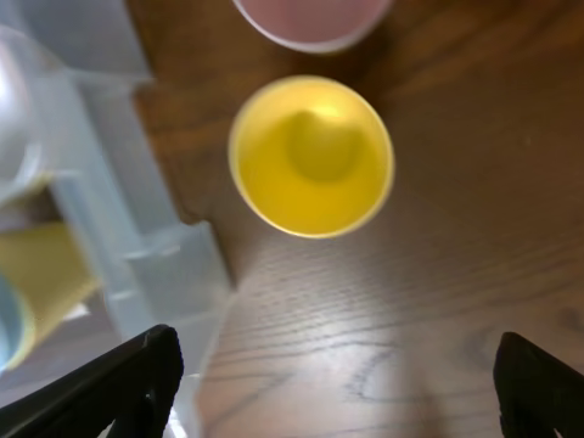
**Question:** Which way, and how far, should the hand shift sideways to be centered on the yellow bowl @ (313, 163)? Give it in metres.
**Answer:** 0.014m left.

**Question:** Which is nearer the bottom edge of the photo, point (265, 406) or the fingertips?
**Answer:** Point (265, 406) is nearer the bottom of the photo than the fingertips.

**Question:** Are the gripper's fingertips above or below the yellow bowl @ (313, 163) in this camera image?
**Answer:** In the camera image, the gripper's fingertips are below the yellow bowl @ (313, 163).

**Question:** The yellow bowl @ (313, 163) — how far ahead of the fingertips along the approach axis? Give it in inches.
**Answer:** That'd be 7.2in.

